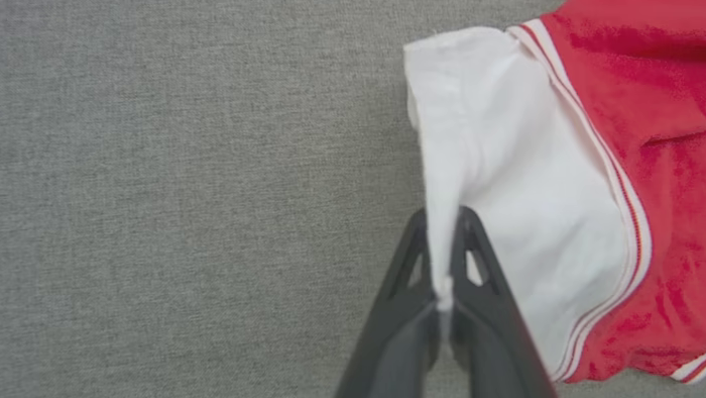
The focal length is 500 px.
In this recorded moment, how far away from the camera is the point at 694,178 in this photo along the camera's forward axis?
0.688 feet

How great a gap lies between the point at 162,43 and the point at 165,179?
5.8cm

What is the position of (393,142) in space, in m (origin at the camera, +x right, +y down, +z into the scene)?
(0.018, -0.024, 0.209)

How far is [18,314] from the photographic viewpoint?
0.19m

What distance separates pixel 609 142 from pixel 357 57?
11.5cm

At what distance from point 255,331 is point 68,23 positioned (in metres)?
0.15

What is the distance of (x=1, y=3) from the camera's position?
21.5 centimetres

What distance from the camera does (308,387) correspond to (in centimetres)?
19.2

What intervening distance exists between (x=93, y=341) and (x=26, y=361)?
23 millimetres

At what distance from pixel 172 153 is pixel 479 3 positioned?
0.495 ft

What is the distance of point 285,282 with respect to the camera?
0.20m

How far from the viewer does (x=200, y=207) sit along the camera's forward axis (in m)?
0.20

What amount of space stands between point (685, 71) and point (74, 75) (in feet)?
0.88

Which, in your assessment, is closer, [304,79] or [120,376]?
[120,376]

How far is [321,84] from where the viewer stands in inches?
8.35

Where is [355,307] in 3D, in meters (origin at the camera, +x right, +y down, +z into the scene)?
(0.001, 0.043, 0.196)

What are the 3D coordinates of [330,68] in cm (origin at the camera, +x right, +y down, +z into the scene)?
(-0.9, -5.6, 21.4)

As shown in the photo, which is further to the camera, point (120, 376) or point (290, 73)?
point (290, 73)

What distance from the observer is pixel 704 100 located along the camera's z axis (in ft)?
0.69

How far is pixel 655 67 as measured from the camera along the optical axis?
0.707ft
